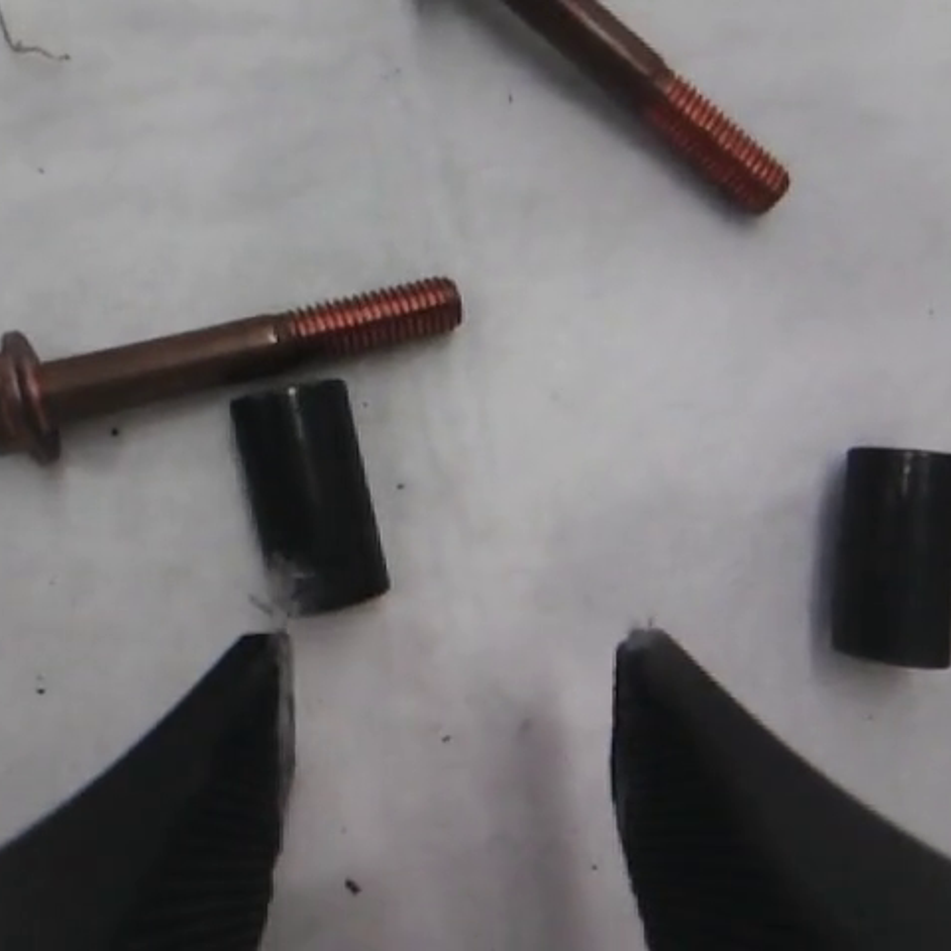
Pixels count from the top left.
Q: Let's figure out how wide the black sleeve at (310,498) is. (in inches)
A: ~0.7 in
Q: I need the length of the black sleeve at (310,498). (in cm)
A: ~3.4 cm
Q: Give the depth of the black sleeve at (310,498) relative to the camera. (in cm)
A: ~14.5 cm
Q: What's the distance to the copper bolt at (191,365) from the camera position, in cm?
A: ~14.9 cm
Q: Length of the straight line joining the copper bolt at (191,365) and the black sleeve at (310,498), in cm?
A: ~2.8 cm
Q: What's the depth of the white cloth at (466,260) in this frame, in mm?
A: ~164 mm
